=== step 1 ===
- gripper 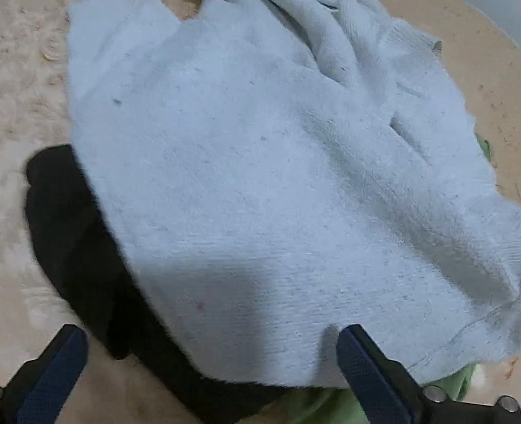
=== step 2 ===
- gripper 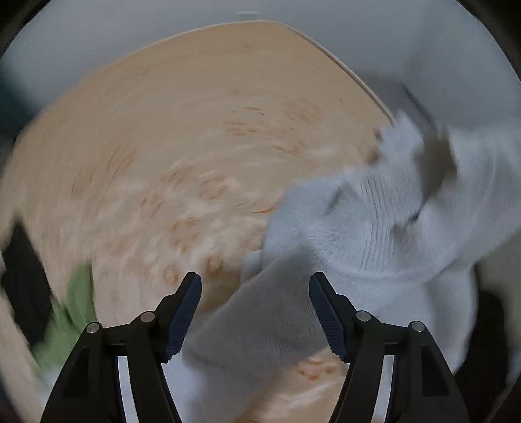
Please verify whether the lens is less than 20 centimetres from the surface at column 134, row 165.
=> no
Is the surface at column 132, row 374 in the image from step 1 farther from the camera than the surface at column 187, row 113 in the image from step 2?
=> no
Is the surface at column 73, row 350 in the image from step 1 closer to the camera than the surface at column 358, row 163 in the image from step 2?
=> yes
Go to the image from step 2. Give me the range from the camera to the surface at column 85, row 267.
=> 22.0 centimetres
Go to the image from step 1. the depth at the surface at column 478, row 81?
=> 36.6 centimetres
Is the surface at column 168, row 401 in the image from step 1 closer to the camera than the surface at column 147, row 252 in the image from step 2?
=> yes
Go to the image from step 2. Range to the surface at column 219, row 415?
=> 16.1 centimetres
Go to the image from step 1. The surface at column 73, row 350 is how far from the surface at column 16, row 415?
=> 3.3 centimetres
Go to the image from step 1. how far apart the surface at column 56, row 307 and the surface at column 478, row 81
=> 45.8 centimetres
